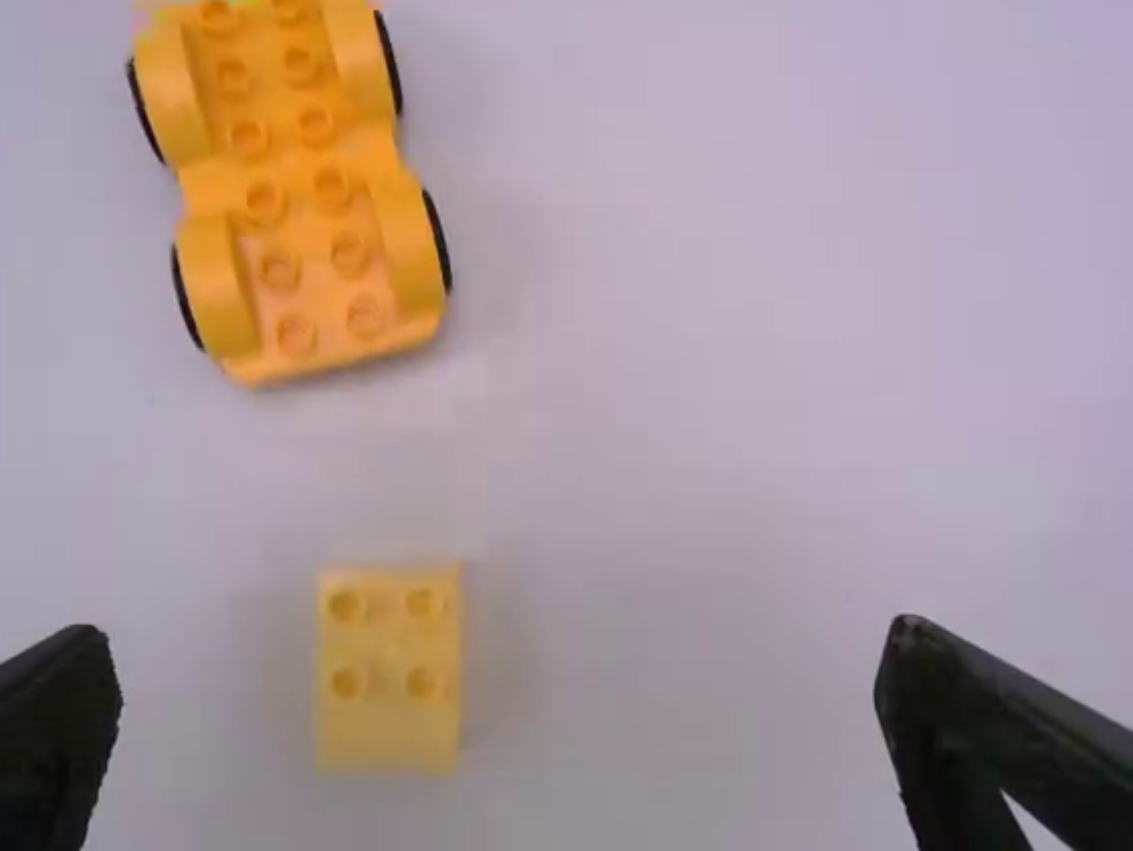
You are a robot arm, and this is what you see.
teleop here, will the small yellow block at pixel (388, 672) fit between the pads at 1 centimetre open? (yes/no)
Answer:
No.
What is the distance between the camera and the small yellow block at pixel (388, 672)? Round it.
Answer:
Its depth is about 17 centimetres.
